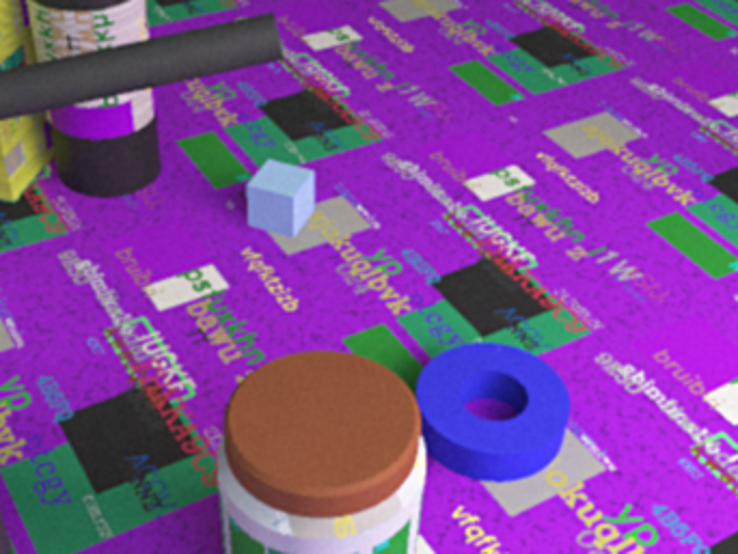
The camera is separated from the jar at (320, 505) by 34.4 cm.
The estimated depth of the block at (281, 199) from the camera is 59.2 cm.
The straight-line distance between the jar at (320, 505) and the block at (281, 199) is 27.5 cm.
